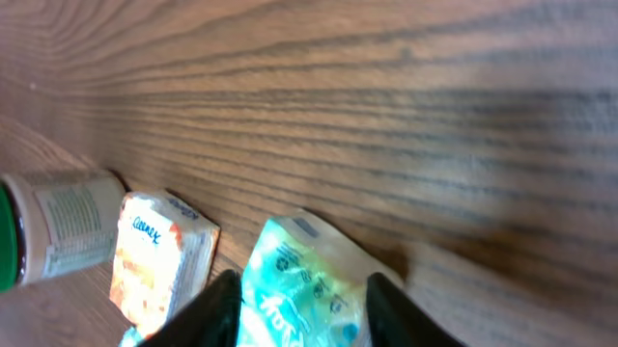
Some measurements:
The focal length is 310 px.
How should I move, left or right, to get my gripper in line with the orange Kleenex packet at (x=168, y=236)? left
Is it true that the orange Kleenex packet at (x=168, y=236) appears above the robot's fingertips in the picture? yes
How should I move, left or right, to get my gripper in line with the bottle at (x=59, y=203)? left
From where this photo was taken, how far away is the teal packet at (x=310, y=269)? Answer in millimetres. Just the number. 109
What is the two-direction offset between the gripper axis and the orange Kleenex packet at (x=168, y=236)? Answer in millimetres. 68 left, then 21 down
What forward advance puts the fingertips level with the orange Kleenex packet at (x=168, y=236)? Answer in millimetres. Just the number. 54
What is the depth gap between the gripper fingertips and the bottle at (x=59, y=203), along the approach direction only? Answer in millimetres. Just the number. 83
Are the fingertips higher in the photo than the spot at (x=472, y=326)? yes
